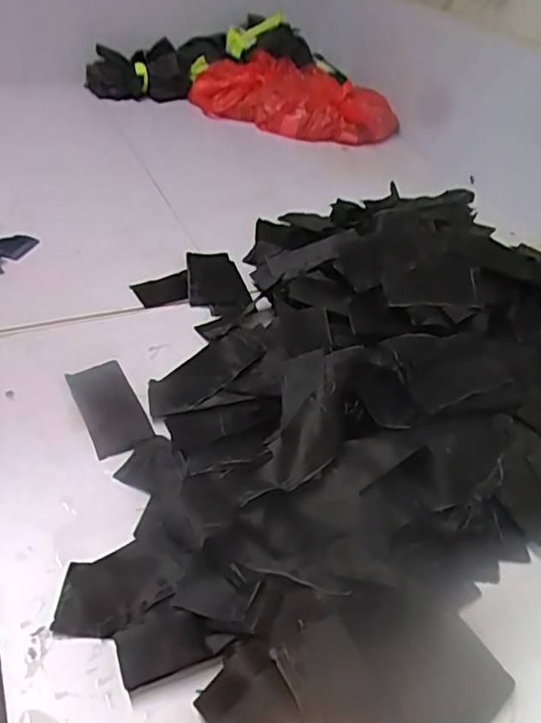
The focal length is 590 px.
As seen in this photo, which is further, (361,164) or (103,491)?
(361,164)

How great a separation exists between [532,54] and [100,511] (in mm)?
1014

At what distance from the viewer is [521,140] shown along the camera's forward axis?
3.488ft

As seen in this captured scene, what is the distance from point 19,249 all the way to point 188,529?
1.713ft

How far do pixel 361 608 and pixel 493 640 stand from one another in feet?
0.351

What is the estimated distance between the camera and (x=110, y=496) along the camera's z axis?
1.613 ft

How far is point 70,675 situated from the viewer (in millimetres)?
384

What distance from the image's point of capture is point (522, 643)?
434 mm

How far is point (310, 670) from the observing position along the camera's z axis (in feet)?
1.245

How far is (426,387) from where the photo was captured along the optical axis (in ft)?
1.754

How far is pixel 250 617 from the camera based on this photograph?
0.394 meters

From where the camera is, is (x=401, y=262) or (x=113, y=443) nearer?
(x=113, y=443)

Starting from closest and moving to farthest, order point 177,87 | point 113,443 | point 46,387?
point 113,443, point 46,387, point 177,87

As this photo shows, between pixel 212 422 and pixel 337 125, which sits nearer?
pixel 212 422

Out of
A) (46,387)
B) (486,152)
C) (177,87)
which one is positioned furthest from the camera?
(177,87)

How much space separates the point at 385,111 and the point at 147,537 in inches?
42.57

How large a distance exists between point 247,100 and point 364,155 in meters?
0.278

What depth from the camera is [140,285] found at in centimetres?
75.1

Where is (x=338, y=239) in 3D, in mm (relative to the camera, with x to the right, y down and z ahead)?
(86, -152, 744)

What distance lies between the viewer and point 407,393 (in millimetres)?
531

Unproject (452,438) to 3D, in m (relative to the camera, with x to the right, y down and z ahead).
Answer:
(0.155, 0.065, 0.508)

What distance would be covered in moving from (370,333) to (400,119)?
2.411ft

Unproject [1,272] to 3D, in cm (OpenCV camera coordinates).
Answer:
(-33.7, -11.1, 74.2)
